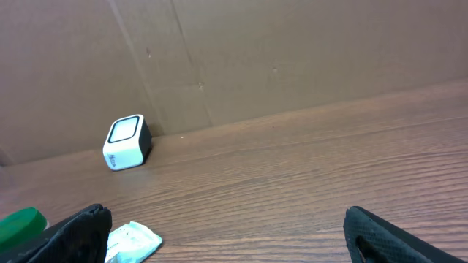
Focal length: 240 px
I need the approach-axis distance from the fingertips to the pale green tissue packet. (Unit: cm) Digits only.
15.4
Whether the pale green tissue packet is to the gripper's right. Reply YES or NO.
NO
